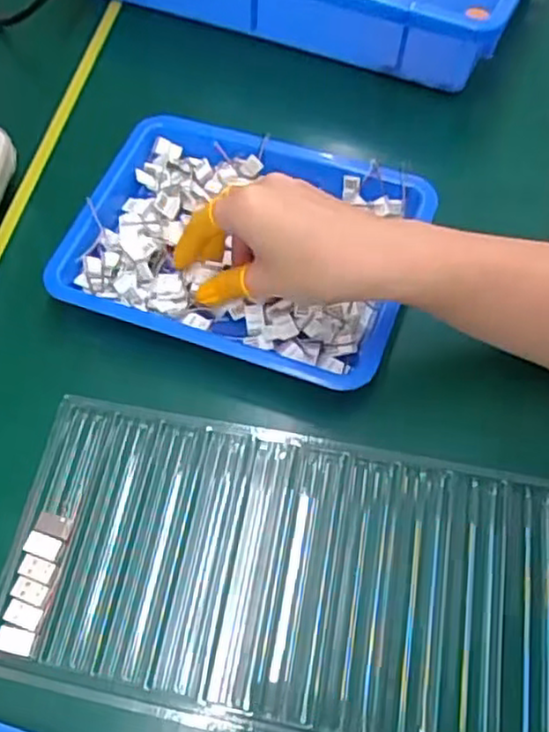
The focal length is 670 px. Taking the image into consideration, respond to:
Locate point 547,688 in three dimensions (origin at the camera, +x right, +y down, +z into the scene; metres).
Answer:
(0.133, 0.159, 0.332)

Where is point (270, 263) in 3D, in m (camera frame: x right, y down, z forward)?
(-0.004, -0.055, 0.383)

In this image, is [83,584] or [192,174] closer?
[83,584]

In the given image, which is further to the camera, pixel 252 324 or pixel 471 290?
pixel 252 324

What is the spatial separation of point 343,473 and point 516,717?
147mm

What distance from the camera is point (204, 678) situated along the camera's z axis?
0.321 meters

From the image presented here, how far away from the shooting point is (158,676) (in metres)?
0.319

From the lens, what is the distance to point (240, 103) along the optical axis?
0.600m

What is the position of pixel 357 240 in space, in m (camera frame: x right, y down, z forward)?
(0.041, -0.063, 0.368)

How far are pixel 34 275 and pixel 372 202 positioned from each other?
9.35 inches

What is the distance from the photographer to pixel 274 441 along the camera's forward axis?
39.0 centimetres

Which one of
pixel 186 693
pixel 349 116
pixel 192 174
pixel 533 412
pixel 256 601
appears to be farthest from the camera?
pixel 349 116

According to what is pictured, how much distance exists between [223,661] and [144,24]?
1.768 feet

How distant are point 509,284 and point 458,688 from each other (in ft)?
0.675

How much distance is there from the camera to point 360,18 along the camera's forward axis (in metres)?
0.527

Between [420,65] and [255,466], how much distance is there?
1.117 feet

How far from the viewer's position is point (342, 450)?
389mm

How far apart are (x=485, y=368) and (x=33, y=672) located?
1.050ft

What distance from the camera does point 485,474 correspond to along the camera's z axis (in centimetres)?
38.6

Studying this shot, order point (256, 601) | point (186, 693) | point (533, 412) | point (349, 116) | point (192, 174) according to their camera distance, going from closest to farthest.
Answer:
point (186, 693) → point (256, 601) → point (533, 412) → point (192, 174) → point (349, 116)

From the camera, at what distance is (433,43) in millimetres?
522

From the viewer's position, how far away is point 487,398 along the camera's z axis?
0.432 m

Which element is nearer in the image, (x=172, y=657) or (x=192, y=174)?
(x=172, y=657)
